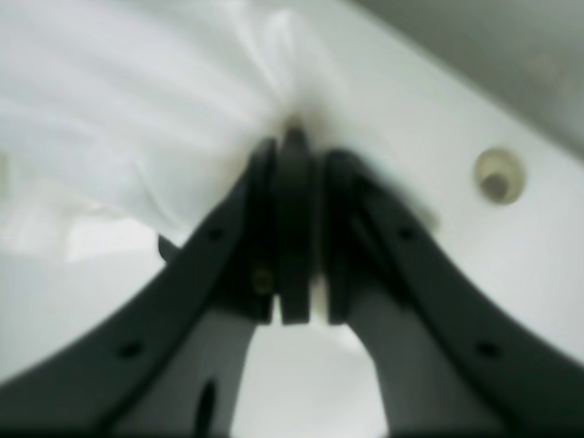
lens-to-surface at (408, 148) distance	49.2 cm
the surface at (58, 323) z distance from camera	41.4 cm
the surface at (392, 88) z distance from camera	50.1 cm
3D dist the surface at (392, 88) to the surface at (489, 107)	12.9 cm
